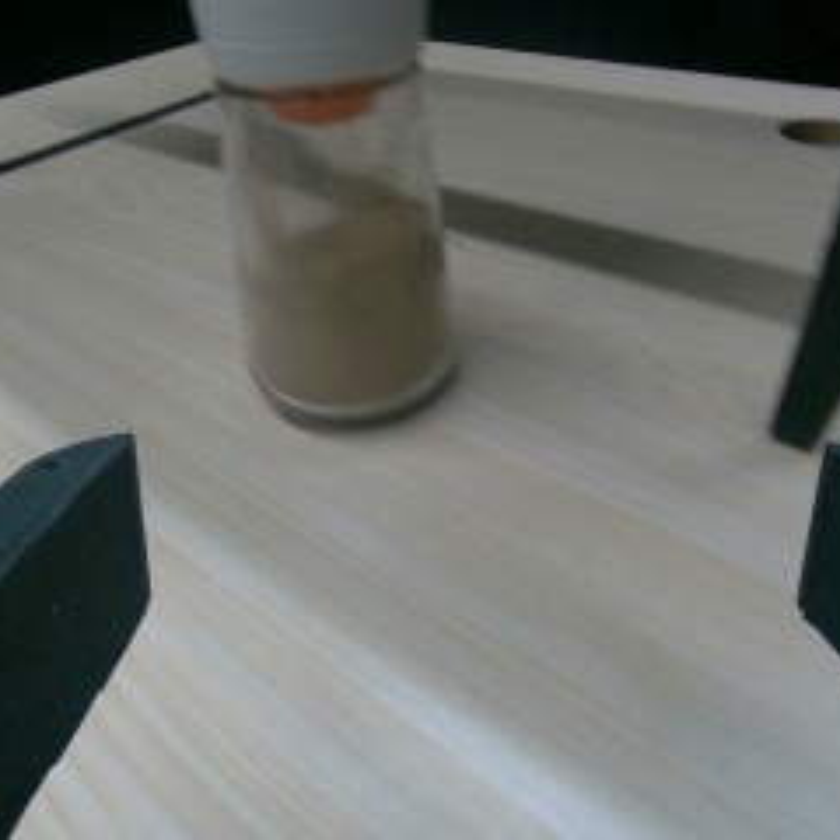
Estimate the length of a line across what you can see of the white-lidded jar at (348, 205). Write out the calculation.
Actual span ≈ 5.9 cm
Edges: (232, 215), (434, 199)
Apparent span = √((434 - 232)² + (215 - 199)²) = 203 px
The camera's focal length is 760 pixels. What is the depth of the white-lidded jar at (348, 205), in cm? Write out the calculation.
Depth = focal length · actual span / apparent span = 760 · 5.9 / 203 = 22.1 cm
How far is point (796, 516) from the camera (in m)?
0.20
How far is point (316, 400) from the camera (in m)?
0.24
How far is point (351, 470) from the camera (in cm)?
22.7
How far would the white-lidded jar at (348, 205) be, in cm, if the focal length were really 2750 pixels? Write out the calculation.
Depth = focal length · actual span / apparent span = 2750 · 5.9 / 203 = 79.9 cm
